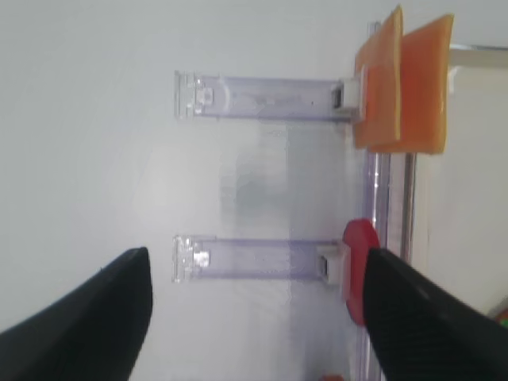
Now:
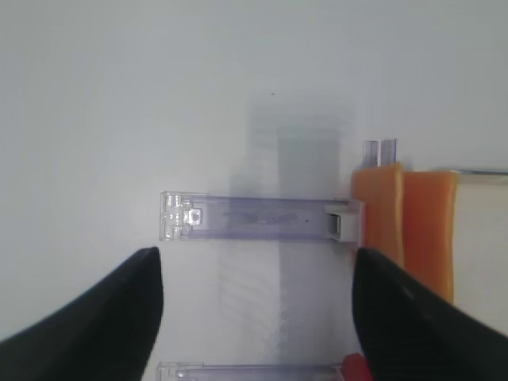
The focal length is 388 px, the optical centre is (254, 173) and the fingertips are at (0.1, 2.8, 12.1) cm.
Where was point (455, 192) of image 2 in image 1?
[450, 37]
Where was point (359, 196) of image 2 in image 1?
[362, 66]
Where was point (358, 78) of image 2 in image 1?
out of view
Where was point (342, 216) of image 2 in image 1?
[345, 85]
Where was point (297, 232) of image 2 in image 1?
[303, 112]
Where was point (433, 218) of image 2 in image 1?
[429, 65]
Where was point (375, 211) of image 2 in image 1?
[376, 71]
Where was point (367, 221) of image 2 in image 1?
[368, 83]
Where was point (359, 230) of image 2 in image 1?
[360, 96]
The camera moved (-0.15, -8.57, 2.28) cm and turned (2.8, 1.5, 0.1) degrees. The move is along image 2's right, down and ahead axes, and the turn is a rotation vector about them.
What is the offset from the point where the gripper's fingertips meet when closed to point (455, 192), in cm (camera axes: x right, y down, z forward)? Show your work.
Match in image 1: (450, 37)
Lens distortion: small
Without the rotation = (450, 37) rotated by (-2.8, -1.5, -0.1) degrees = (434, 59)
Disparity in y = 59 - 192 = -133 px
Pixels from centre = 59 - 173 = -114 px
Depth = (focal length · move down - pixels from centre · move ahead) / disparity = (388 · (-8.57) - (-114) · 2.28) / (-133) = (-3325.16 - (-259.92)) / (-133) = -3065.24 / (-133) = 23.0 cm
Right of the camera ≈ 11.7 cm
Down from the camera ≈ 1.1 cm
Offset = (right, down, depth) - fingertips = (11.7, 1.1, 23.0) - (0.1, 2.8, 12.1) = (11.6, -1.7, 10.9) cm
Between the fingers? no
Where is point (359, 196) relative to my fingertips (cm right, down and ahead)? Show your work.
Match in image 1: (362, 66)
Lens distortion: small
Without the rotation = (362, 66) rotated by (-2.8, -1.5, -0.1) degrees = (350, 87)
Disparity in y = 87 - 196 = -109 px
Pixels from centre = 87 - 173 = -86 px
Depth = (focal length · move down - pixels from centre · move ahead) / disparity = (388 · (-8.57) - (-86) · 2.28) / (-109) = (-3325.16 - (-196.08)) / (-109) = -3129.08 / (-109) = 28.7 cm
Right of the camera = (x - centre x) · depth / focal length = (359 - 254) · 28.7 / 388 = 7.8 cm
Down from the camera = (y - centre y) · depth / focal length = (196 - 173) · 28.7 / 388 = 1.7 cm
Offset = (right, down, depth) - fingertips = (7.8, 1.7, 28.7) - (0.1, 2.8, 12.1) = (7.7, -1.1, 16.6) cm
Between the fingers? no
